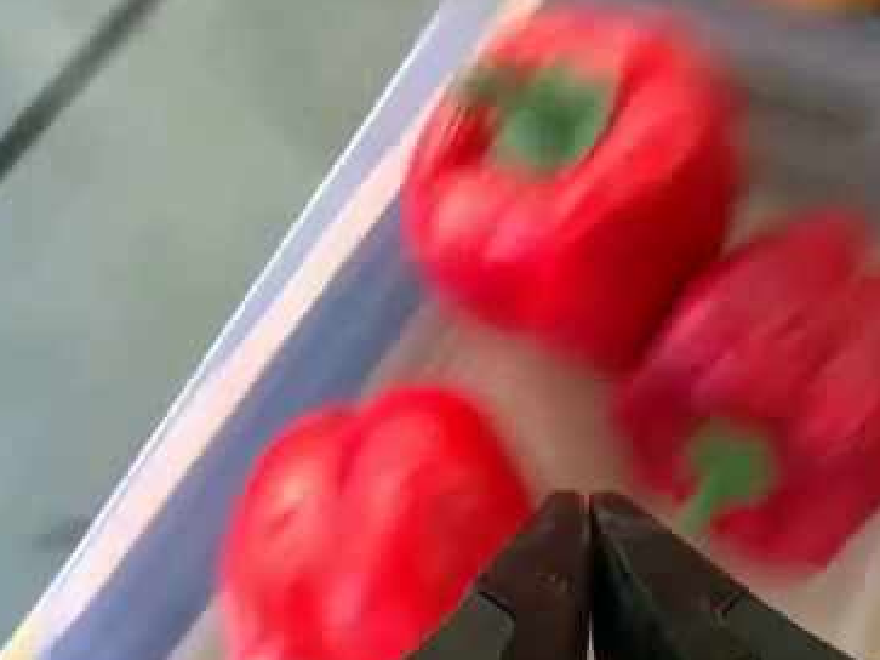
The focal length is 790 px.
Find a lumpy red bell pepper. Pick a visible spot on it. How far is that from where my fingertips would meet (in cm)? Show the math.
Where the fingertips would meet: at (594, 532), depth ≈ 11.0 cm
Lumpy red bell pepper: at (573, 183), depth ≈ 15.8 cm
Forward = object depth - fingertip depth = 15.8 - 11.0 = 4.8 cm
Right of the fingertips ≈ 0.0 cm
Down from the fingertips ≈ -6.2 cm
Total distance = sqrt(forward^2 + right^2 + down^2) = sqrt(4.8^2 + 0.0^2 + (-6.2)^2) = 7.8 cm
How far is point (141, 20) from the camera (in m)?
1.50
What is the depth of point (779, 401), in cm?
15.7
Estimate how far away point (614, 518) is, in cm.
9.4
